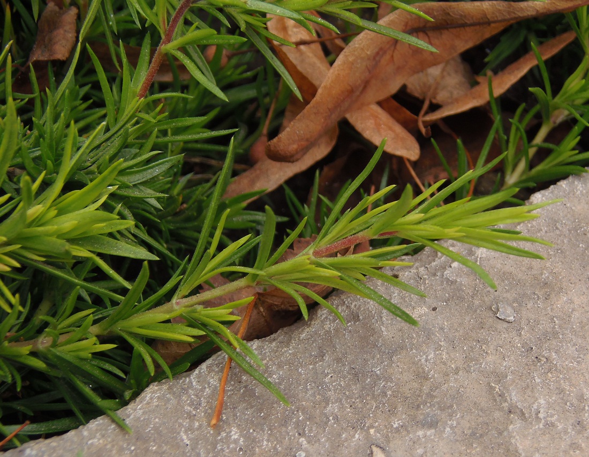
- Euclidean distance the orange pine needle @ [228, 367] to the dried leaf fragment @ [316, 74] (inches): 3
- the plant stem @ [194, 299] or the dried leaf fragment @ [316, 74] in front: plant stem
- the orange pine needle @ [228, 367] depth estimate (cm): 17
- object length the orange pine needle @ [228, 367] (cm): 3
